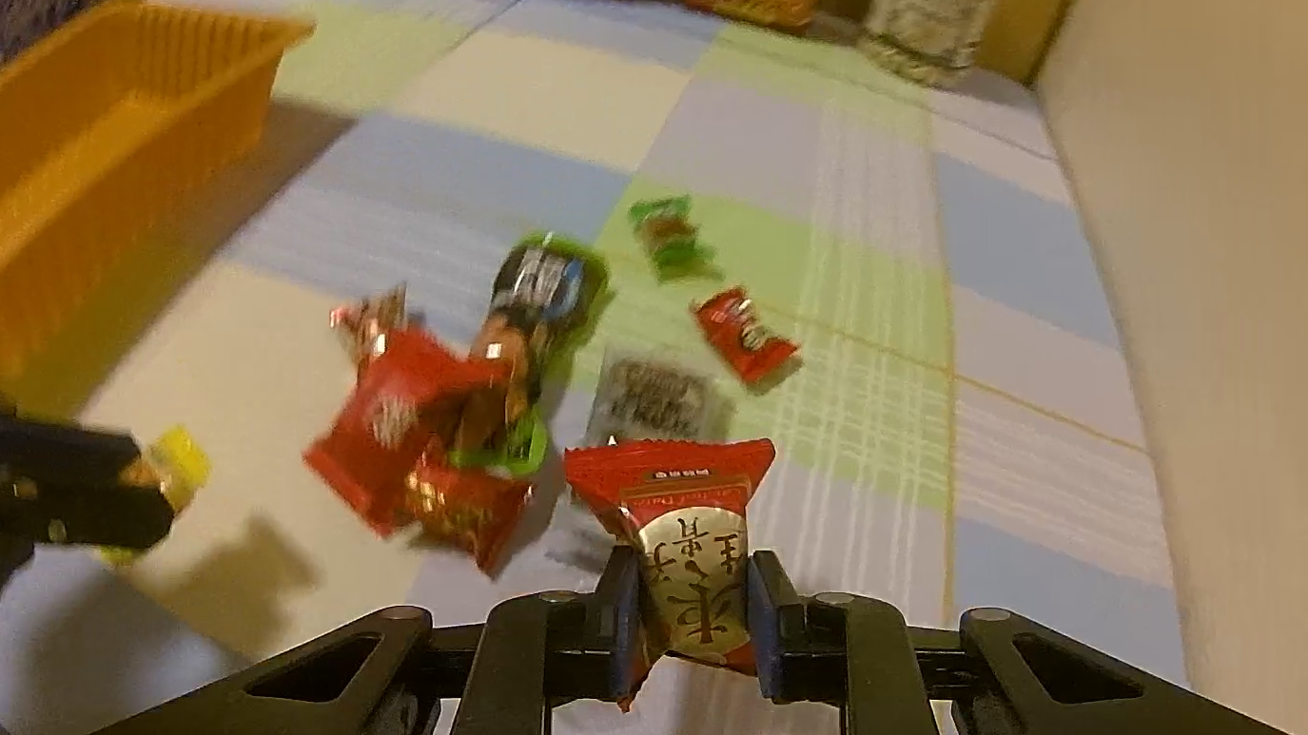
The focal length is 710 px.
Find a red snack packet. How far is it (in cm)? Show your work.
Position in the image: (729, 319)
Endpoints: (713, 297), (776, 370)
Size in pixels = sqrt((776 - 713)^2 + (370 - 297)^2) = 96 px
True size: about 3.9 cm
Depth = focal length * true size / size in pixels = 710 * 3.9 / 96 = 28.8 cm
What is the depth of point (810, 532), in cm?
24.2
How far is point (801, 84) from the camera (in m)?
0.480
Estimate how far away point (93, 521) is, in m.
0.124
